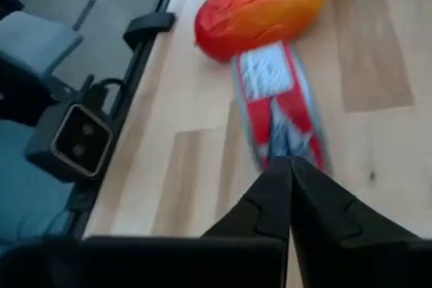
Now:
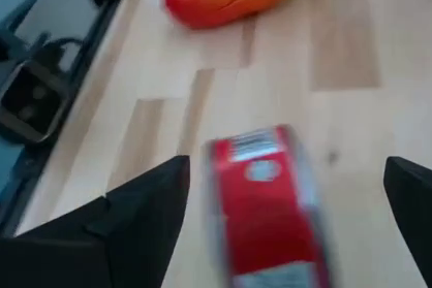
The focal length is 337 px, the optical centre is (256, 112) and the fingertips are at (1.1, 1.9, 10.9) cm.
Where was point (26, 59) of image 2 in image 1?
[77, 100]
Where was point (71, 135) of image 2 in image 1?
[117, 170]
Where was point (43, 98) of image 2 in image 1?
[92, 135]
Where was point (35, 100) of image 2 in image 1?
[86, 137]
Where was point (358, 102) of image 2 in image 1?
[392, 121]
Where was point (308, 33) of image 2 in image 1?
[336, 57]
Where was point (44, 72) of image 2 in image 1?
[92, 112]
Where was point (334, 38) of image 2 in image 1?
[361, 59]
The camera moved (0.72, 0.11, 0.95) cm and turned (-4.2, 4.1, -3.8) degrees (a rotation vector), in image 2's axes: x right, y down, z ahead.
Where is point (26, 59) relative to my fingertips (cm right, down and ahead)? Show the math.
In image 1: (77, 100)
Lens distortion: small, but the shift is too small to rely on once the turn is undone
Depth by eye ≈ 22.8 cm
Right of the camera = (x − centre x) × depth ÷ focal length = (26 − 256) × 22.8 ÷ 337 = -15.6 cm
Down from the camera = (y − centre y) × depth ÷ focal length = (59 − 112) × 22.8 ÷ 337 = -3.6 cm
Offset = (right, down, depth) − fingertips = (-15.6, -3.6, 22.8) − (1.1, 1.9, 10.9) = (-16.7, -5.5, 11.9) cm
Would the fingertips close on that exact spot? no
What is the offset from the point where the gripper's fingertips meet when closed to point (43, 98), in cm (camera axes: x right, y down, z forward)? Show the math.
In image 1: (92, 135)
Lens distortion: small
Without the rotation = (92, 135) rotated by (4.2, -4.1, 3.8) degrees = (61, 99)
Parallax in x = 61 − 43 = 18 px
Pixels from centre = 61 − 256 = -195 px
Depth = (focal length × move right − pixels from centre × move ahead) ÷ parallax = (337 × 0.72 − (-195) × 0.95) ÷ 18 = (242.64 − (-185.25)) ÷ 18 = 427.89 ÷ 18 = 23.8 cm
Right of the camera = (x − centre x) × depth ÷ focal length = (43 − 256) × 23.8 ÷ 337 = -15.0 cm
Down from the camera = (y − centre y) × depth ÷ focal length = (98 − 112) × 23.8 ÷ 337 = -1.0 cm
Offset = (right, down, depth) − fingertips = (-15.0, -1.0, 23.8) − (1.1, 1.9, 10.9) = (-16.1, -2.9, 12.9) cm
Would the fingertips close on that exact spot? no
